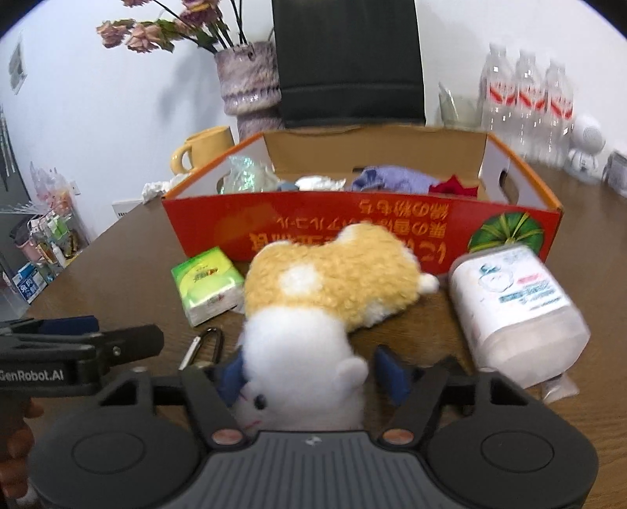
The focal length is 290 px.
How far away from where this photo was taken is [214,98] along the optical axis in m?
0.613

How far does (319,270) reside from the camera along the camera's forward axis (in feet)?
0.468

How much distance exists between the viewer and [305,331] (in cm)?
13.0

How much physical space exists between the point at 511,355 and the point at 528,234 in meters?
0.093

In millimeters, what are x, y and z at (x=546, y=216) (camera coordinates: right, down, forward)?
(156, -45, 147)

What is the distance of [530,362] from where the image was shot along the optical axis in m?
0.122

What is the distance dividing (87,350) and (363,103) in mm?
501

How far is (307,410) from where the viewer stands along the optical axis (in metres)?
0.112

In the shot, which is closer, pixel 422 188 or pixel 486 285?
pixel 486 285

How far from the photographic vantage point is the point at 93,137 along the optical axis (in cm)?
83.2

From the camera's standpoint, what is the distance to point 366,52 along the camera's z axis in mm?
359

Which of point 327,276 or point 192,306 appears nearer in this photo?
point 327,276

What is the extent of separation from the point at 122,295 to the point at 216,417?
26.4 cm

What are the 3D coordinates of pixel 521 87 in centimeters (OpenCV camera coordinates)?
(36.9, -34.8, 33.0)

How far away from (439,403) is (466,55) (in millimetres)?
611

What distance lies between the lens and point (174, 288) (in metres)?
0.252

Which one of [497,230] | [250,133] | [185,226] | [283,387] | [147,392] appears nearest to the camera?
[147,392]
